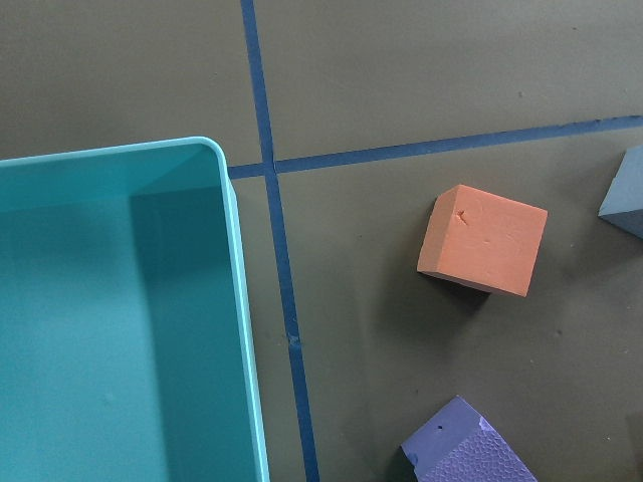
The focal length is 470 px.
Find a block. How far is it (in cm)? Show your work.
Pixel: (483, 236)
Edge pixels: (428, 224), (536, 255)
Span in the image = √((536 - 428)² + (255 - 224)²) = 112 px
Actual span ≈ 7.9 cm
Distance = focal length × actual span / span in the image = 470 × 7.9 / 112 = 33.2 cm
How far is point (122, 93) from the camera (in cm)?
36.1
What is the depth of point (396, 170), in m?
0.368
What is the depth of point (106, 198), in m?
0.356
